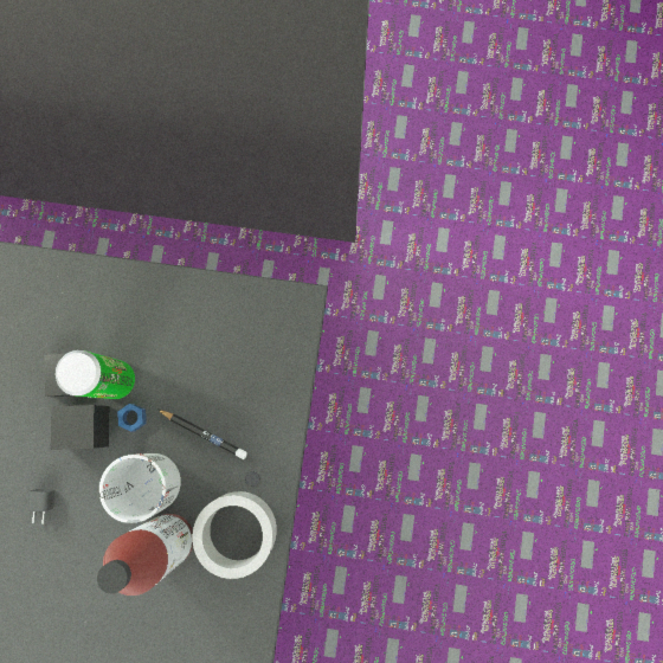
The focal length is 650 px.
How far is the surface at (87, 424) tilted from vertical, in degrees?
88
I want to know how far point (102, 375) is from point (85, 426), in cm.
10.1
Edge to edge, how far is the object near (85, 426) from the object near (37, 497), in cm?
5.6
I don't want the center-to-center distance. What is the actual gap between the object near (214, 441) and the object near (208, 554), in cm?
4.2
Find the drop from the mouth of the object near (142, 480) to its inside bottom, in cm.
7.4
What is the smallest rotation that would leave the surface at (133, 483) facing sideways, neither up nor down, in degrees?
90
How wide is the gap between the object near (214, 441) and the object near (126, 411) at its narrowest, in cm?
1.7
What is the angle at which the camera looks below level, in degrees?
82
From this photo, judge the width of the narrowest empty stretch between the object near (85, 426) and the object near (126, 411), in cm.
1.8
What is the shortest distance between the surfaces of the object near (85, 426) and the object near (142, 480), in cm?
3.6
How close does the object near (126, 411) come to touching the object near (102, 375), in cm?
1.4
